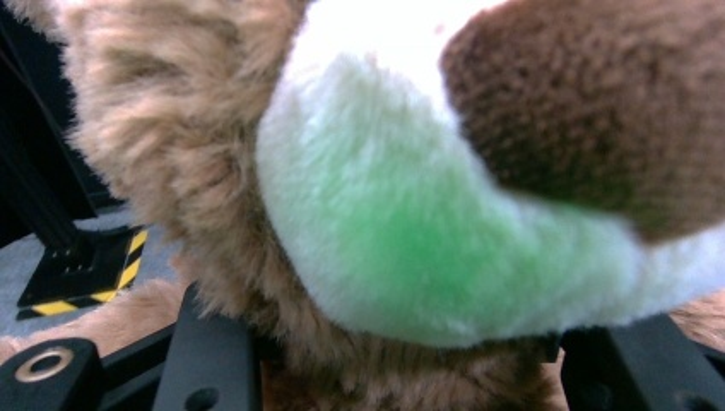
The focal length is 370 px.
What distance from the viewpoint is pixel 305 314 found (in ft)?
0.21

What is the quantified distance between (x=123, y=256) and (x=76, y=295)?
191mm

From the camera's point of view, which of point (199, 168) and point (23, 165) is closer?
point (199, 168)

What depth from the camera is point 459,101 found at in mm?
44

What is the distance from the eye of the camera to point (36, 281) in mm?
1240

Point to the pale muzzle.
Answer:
(428, 232)

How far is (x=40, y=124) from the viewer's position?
3.552 feet

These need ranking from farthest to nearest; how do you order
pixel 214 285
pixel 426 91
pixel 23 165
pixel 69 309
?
1. pixel 69 309
2. pixel 23 165
3. pixel 214 285
4. pixel 426 91

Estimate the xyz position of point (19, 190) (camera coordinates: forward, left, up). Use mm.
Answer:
(1079, 1001, 40)

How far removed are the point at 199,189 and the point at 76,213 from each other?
160.9 cm

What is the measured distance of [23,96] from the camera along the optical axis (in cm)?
103.4

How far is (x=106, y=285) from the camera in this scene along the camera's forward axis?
1.24 m

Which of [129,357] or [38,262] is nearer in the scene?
[129,357]

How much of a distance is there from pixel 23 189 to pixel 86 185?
282mm

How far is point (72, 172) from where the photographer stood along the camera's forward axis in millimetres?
1210

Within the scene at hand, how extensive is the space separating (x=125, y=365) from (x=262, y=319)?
29 mm

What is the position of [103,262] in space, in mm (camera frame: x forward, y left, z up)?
(1309, 916, -207)

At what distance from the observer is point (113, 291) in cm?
122.0
